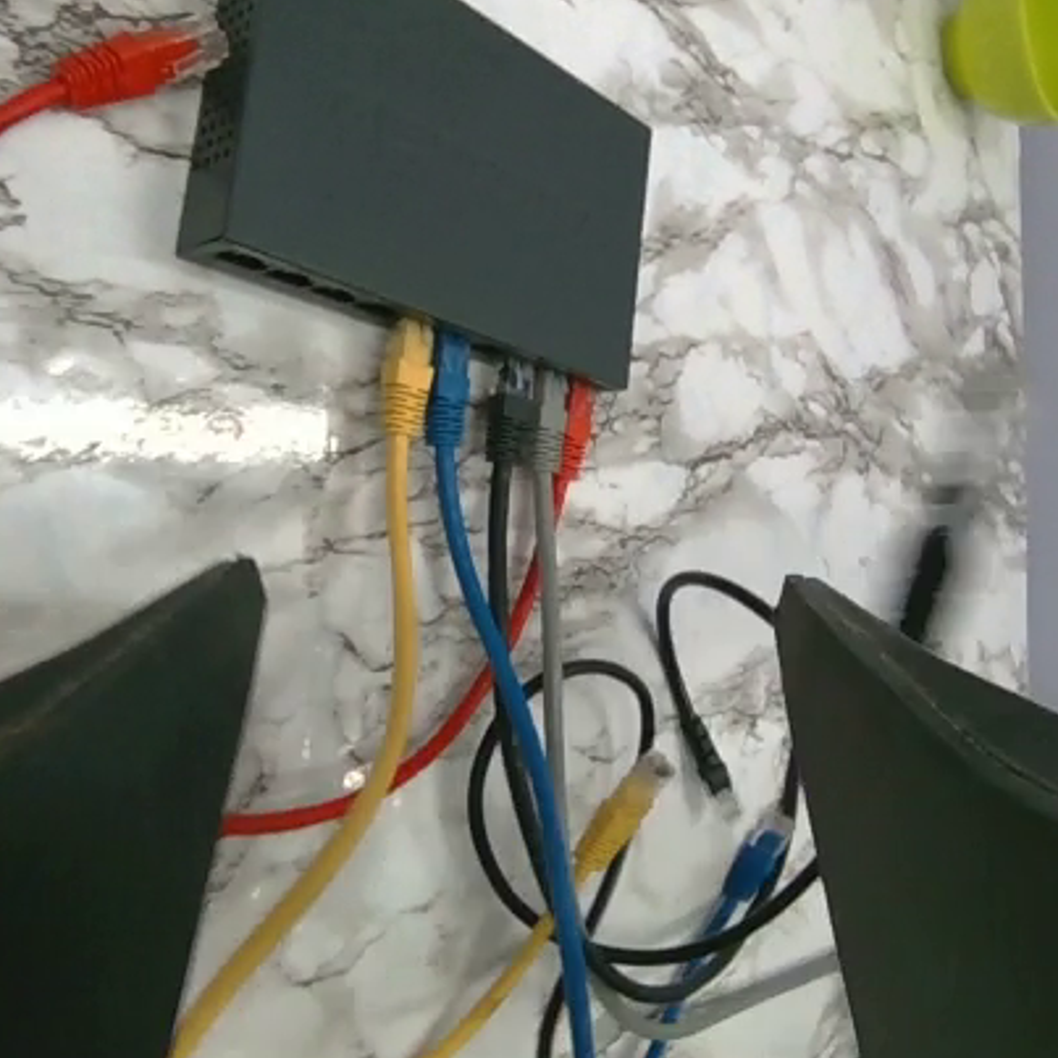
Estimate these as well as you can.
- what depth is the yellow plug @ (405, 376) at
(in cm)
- Maybe 30.2cm.
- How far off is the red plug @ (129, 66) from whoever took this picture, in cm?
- Looks like 24.6cm.
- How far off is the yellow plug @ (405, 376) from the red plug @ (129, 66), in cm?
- About 10.7cm apart.
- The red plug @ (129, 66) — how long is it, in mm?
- I make the red plug @ (129, 66) about 41mm.
